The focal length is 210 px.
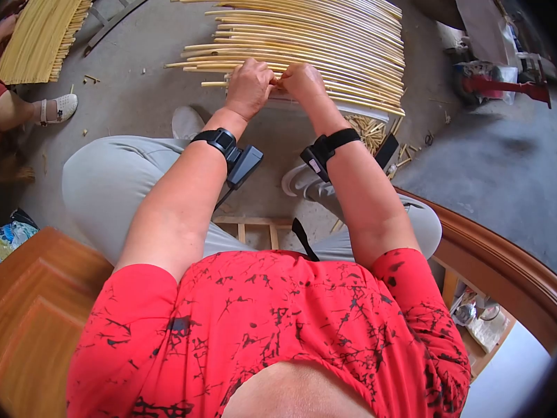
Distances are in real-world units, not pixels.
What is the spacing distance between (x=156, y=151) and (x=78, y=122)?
548mm

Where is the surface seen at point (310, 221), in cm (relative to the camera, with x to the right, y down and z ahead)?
(11.5, 4.4, 77.2)

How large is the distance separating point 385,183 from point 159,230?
0.284 meters

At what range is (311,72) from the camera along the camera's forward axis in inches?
11.81

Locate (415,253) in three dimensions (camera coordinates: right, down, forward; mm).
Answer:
(169, 54, 219)

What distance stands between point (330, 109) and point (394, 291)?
10.22 inches

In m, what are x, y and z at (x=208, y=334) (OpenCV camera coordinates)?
(-0.050, 0.095, 0.134)

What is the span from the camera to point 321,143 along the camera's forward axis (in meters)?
0.312

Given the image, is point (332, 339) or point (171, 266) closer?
point (332, 339)

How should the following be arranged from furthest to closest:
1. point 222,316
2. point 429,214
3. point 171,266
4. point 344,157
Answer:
1. point 429,214
2. point 344,157
3. point 171,266
4. point 222,316

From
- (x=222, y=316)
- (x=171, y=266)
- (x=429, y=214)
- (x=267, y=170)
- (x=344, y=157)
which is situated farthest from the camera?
(x=267, y=170)

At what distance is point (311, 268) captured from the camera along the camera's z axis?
229mm

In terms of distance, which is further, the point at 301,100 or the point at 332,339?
the point at 301,100

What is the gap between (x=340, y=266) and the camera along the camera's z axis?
0.234 meters

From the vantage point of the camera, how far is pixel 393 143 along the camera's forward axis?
2.491ft

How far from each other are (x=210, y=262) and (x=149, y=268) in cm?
6.1

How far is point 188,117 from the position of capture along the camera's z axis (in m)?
0.518

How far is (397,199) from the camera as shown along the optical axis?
264 millimetres

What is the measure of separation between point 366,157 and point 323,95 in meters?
0.120

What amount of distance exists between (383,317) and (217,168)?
0.270 metres

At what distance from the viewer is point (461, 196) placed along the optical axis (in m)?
0.520

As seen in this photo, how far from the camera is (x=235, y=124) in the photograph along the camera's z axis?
30.8cm

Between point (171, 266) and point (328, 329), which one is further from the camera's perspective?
point (171, 266)
